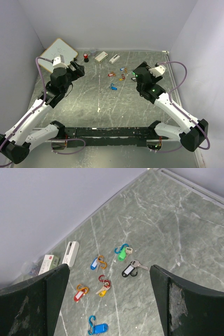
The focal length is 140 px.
Is the red tag @ (79, 295) less than 700 mm from the gripper's fingertips? Answer in JSON. Answer: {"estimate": true}
What's the depth of the yellow tag @ (104, 291) in this frame? Measure in mm. Answer in JSON. Answer: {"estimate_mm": 431}
What advance is still needed to bring the fingertips level with the small blue tag @ (94, 263)? Measure in mm. Answer in JSON. Answer: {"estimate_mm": 195}
find the forward offset of the green tag @ (122, 254) from the fingertips along the approach axis
Measure in mm. Answer in JSON. Answer: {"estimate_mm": 197}
Checking alignment with the green tag @ (122, 254): does the arm go left or right? Answer in JSON. Answer: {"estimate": "right"}
Please report the distance between the fingertips and the black tag @ (128, 270). Measure in mm. Answer in JSON. Answer: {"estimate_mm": 272}
Which side would I find the yellow tag @ (104, 291) on relative to my fingers, left or right? Answer in JSON. Answer: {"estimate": "left"}
If you want to line up with the larger blue tag @ (100, 328), is it a left or a right move? Answer in JSON. Answer: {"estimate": "left"}
